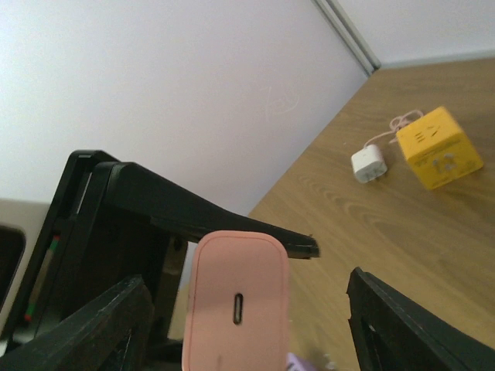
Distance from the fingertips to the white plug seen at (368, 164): 38 centimetres.
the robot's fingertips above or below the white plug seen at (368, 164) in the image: Below.
